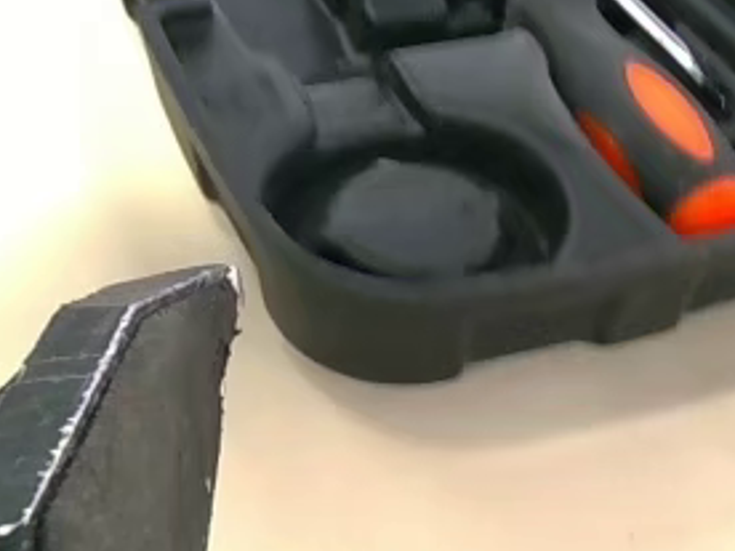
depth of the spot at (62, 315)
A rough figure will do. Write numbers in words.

eight centimetres

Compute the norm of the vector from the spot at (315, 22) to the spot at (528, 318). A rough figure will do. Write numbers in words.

twelve centimetres

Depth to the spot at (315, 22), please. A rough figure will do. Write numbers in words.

twenty-seven centimetres

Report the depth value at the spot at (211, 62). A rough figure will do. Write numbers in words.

twenty-three centimetres

